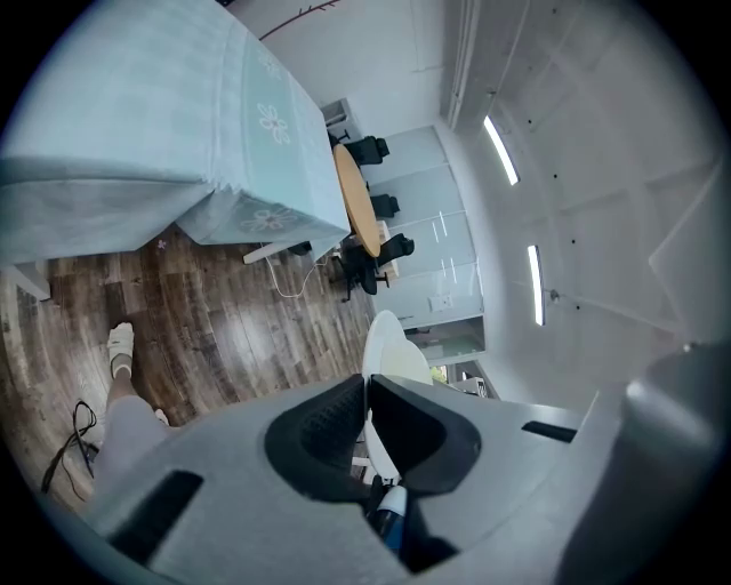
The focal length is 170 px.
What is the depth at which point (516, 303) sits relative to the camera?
2.96 m

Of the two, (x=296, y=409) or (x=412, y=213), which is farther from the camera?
(x=412, y=213)

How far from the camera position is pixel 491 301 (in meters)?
3.27

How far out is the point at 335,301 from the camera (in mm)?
2196

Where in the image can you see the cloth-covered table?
(150, 127)

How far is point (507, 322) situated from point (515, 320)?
8.72 inches

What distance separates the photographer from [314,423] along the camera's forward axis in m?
0.06

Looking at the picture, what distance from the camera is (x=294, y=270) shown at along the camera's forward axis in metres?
1.52

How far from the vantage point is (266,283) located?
46.26 inches

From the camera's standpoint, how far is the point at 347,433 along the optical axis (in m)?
0.08

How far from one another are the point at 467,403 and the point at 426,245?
3.71m

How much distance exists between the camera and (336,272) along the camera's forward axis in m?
2.36

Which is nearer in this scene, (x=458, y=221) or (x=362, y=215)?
(x=362, y=215)

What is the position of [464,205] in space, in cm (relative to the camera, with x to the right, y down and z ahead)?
(208.4, -181.5, 311.6)

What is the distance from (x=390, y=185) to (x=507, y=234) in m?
2.75

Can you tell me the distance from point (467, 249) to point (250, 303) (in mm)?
3783

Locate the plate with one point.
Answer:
(388, 344)

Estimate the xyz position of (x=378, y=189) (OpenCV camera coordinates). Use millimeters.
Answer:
(295, -2212, 3405)

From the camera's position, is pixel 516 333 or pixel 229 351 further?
pixel 516 333
